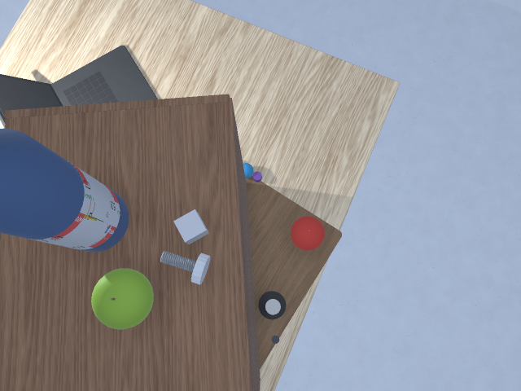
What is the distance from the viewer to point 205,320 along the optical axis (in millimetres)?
581

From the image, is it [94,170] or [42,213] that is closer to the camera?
[42,213]

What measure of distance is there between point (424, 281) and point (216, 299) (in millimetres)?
1418

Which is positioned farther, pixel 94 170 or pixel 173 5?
pixel 173 5

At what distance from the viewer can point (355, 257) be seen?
1.819m

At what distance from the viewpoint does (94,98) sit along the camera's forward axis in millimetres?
1213

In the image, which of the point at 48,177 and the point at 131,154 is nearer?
the point at 48,177

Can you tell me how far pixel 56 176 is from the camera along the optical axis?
397mm

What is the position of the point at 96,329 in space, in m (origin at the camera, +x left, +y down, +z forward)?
(0.211, 0.172, 0.580)

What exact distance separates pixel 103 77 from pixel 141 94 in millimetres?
115

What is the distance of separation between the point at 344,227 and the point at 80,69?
113.8cm

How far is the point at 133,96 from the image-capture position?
1.214 metres

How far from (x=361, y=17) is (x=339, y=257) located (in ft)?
3.548

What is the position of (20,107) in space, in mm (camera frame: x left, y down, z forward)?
(572, -211, 1078)

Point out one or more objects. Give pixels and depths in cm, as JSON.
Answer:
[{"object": "block", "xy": [191, 226], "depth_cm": 57.5}, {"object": "bolt", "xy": [189, 265], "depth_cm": 57.2}]

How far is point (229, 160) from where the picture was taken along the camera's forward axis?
625mm

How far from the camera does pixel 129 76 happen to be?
1226 mm

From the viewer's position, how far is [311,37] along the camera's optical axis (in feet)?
6.622
